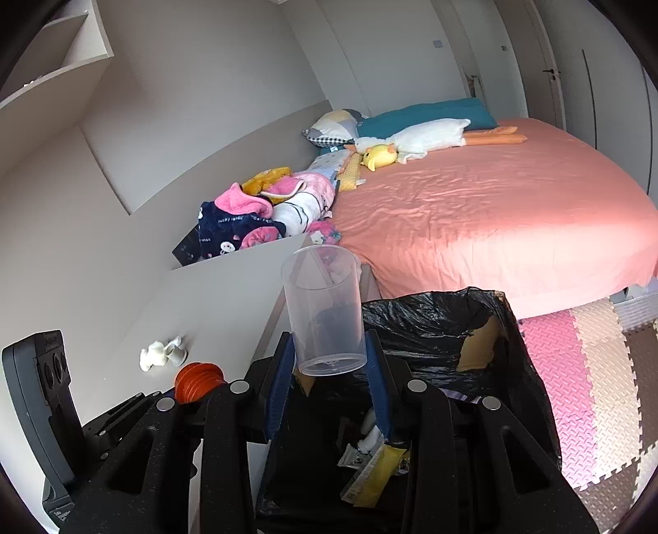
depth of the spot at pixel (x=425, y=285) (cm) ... 82.7
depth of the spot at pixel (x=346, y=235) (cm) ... 92.9
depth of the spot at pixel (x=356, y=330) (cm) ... 11.9
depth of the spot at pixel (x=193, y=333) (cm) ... 37.8
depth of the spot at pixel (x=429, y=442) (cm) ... 5.2
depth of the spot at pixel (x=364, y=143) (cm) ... 148.4
